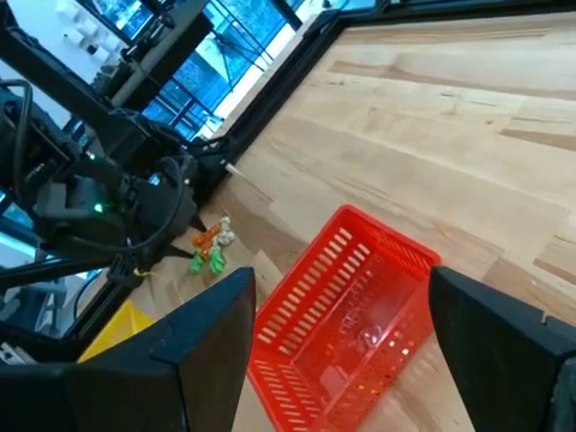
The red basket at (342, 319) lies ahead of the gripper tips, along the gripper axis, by 184 millimetres.
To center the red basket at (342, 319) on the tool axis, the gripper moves 16 millimetres right and 144 millimetres down.
